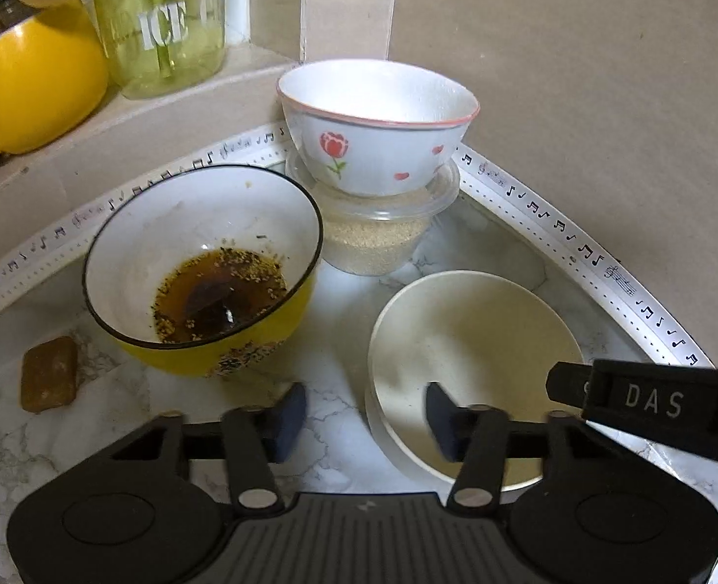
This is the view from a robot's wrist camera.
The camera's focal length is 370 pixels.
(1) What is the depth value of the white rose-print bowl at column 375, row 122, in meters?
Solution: 0.151 m
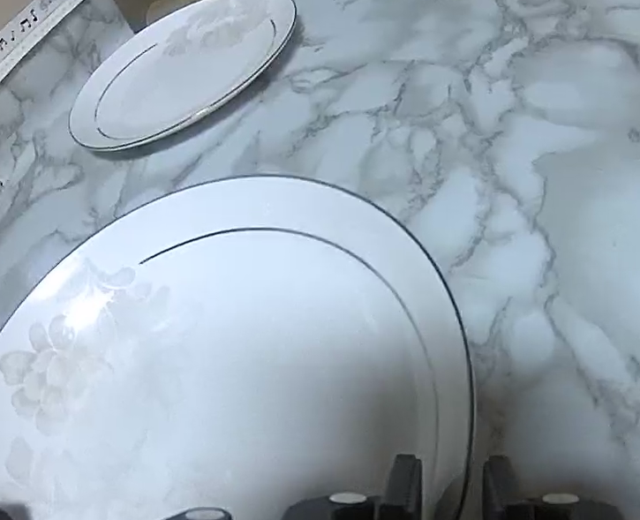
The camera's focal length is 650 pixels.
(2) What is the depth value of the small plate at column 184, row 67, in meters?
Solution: 0.415 m
